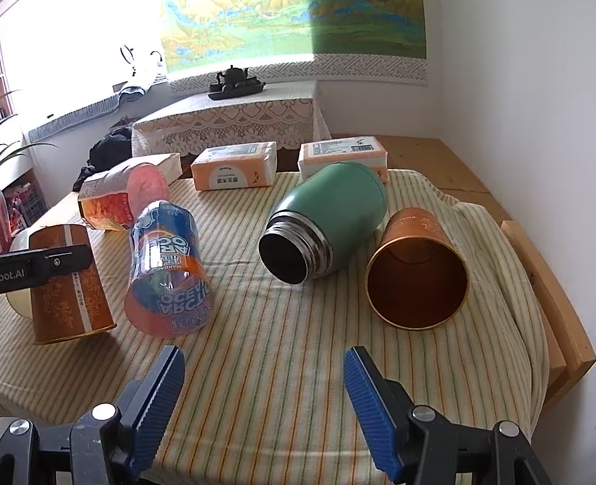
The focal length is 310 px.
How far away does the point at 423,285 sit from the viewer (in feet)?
0.803

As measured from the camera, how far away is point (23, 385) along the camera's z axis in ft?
0.550

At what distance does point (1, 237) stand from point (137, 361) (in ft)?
1.343

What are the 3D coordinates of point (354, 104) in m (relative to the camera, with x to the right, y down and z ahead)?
(0.332, -0.781, 1.612)

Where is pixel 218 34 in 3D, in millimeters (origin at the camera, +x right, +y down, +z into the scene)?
(-400, -1174, 1408)

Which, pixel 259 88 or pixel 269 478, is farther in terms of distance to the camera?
pixel 259 88

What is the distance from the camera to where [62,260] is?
6.26 inches

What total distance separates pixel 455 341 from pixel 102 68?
119.59 inches

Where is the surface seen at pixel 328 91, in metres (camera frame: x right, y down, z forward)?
(0.189, -0.842, 1.583)

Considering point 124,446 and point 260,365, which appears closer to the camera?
point 124,446

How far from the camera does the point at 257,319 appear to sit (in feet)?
0.774

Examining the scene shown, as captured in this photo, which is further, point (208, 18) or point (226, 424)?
point (208, 18)

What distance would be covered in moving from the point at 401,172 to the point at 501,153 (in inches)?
34.81

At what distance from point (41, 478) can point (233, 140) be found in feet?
3.732

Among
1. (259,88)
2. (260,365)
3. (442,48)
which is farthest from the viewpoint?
(442,48)

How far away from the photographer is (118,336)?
22.0cm

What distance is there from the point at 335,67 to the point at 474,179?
91.9 cm

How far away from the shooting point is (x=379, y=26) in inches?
52.18

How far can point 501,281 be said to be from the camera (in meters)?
0.276

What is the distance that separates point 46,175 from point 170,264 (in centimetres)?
275.0

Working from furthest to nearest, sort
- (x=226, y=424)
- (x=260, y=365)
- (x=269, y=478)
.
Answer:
(x=260, y=365), (x=226, y=424), (x=269, y=478)

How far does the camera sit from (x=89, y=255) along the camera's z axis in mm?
188

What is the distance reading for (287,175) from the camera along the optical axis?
0.464 meters
